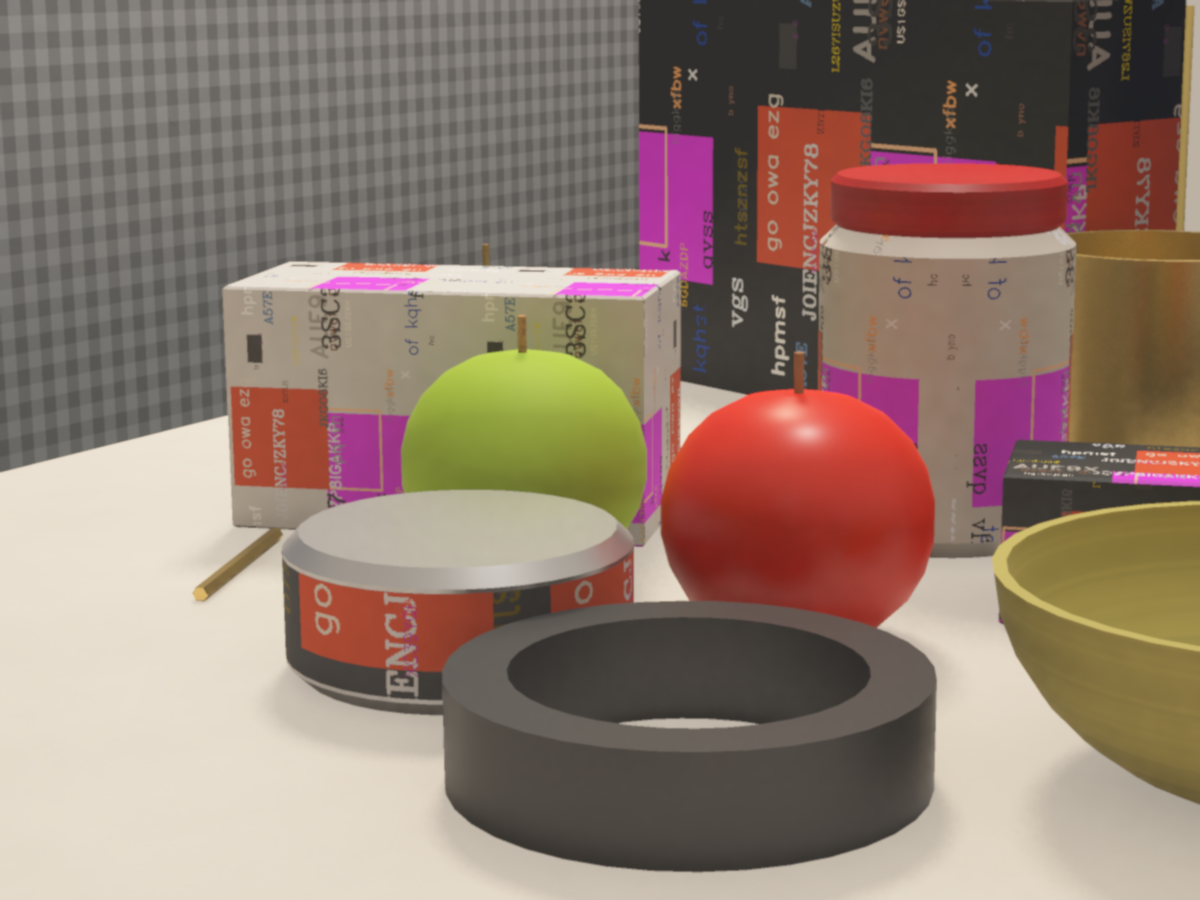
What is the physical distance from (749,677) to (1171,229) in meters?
0.355

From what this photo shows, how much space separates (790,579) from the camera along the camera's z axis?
54.8cm

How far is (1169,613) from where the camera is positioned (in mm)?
529

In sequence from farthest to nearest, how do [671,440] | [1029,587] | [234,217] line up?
1. [234,217]
2. [671,440]
3. [1029,587]

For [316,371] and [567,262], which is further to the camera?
[567,262]

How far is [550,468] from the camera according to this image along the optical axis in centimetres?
60.8

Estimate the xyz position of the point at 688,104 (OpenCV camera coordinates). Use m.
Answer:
(0.035, -0.136, 0.907)

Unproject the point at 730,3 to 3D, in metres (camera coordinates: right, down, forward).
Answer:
(0.050, -0.170, 0.880)

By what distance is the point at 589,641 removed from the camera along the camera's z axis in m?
0.515

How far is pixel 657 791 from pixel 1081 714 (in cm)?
8.7

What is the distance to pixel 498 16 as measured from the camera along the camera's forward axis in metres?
1.301

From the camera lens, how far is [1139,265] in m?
0.700

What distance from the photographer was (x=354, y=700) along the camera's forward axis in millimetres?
533

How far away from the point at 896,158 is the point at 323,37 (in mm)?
442

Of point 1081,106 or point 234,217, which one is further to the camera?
point 234,217

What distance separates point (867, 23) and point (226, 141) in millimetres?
407

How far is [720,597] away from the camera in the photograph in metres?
0.559
